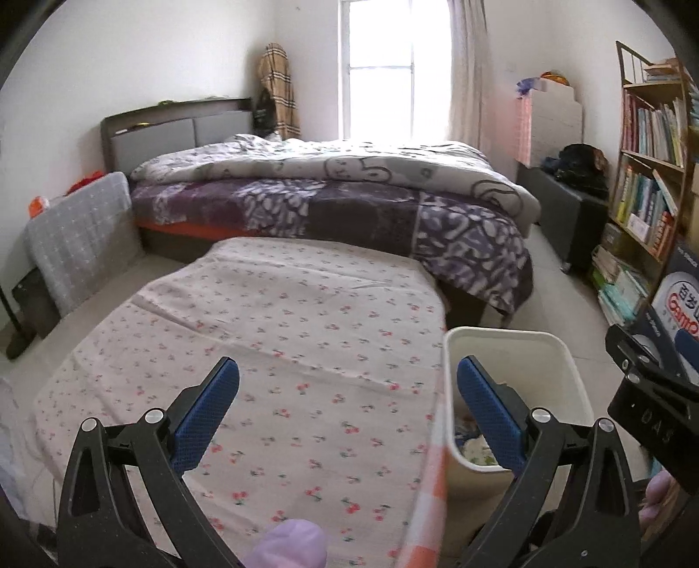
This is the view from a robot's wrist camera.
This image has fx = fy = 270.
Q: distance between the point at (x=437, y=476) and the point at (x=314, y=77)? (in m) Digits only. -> 3.147
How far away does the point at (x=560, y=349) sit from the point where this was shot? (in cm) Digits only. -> 33.1
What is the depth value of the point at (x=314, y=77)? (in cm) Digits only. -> 220.0
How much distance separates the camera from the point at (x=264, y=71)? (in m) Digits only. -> 1.940
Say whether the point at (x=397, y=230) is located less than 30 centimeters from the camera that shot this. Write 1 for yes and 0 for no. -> 0
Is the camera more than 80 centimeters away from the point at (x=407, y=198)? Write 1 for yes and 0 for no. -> 0
